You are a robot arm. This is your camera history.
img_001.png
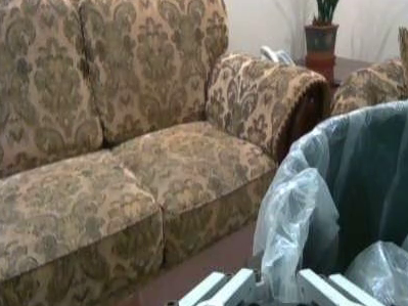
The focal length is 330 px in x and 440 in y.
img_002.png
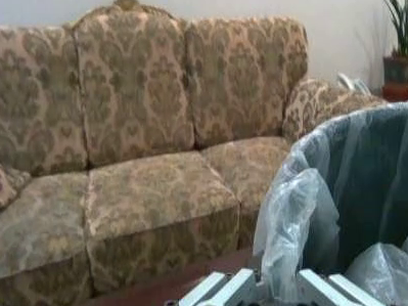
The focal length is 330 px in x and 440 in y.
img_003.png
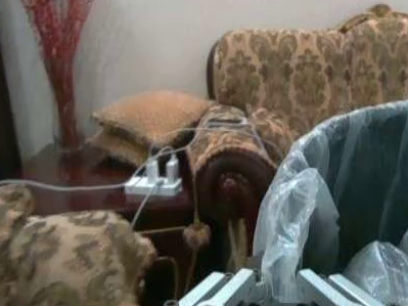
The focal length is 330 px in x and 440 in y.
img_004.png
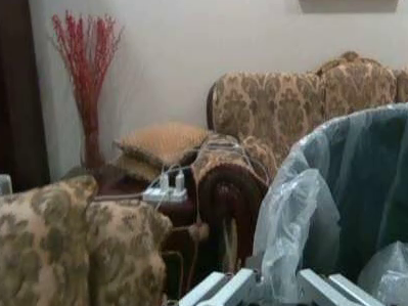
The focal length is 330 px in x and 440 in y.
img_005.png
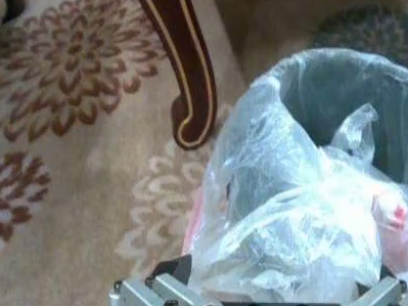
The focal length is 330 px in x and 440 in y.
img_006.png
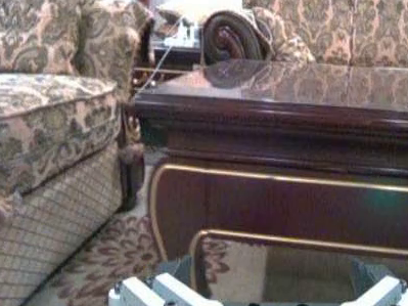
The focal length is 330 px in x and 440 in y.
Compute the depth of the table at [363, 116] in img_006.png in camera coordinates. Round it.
0.5 m
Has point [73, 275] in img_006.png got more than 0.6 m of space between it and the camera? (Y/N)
Y
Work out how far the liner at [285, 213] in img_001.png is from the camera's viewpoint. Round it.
0.2 m
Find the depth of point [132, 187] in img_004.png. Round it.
2.0 m
